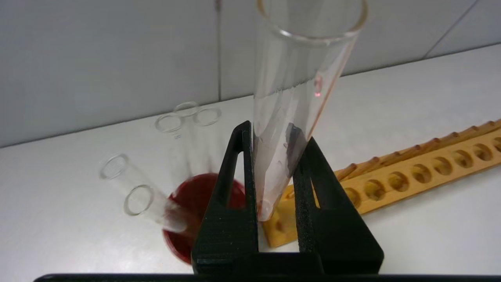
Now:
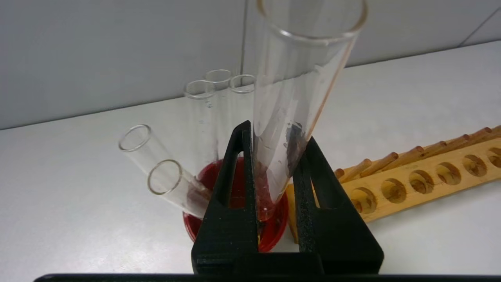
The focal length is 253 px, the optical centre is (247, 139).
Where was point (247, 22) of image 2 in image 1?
[220, 47]
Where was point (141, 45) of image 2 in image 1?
[123, 71]
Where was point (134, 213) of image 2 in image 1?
[120, 225]
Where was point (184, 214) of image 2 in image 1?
[163, 229]
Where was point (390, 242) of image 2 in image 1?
hidden
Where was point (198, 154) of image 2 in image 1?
[180, 167]
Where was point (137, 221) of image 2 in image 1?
[123, 232]
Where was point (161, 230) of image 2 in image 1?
[146, 240]
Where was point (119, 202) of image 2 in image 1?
[106, 215]
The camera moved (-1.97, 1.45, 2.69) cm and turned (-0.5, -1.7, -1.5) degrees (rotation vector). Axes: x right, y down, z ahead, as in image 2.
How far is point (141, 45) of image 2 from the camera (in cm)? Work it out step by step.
In image 1: (123, 71)
Lens distortion: small
Corrected for the turn = (123, 71) rotated by (0.5, 1.7, 1.5) degrees = (134, 66)
Disparity in y = 66 − 45 = 21 px
Pixels from centre = 66 − 139 = -73 px
Depth = (focal length × move down − pixels from centre × move ahead) ÷ disparity = (253 × 1.45 − (-73) × 2.69) ÷ 21 = (366.85 − (-196.37)) ÷ 21 = 563.22 ÷ 21 = 26.8 cm
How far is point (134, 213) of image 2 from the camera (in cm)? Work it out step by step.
In image 1: (120, 225)
Lens distortion: small
Corrected for the turn = (120, 225) rotated by (0.5, 1.7, 1.5) degrees = (127, 218)
Disparity in x = 127 − 134 = -7 px, too small to triangulate
Estimated depth ≈ 27.5 cm
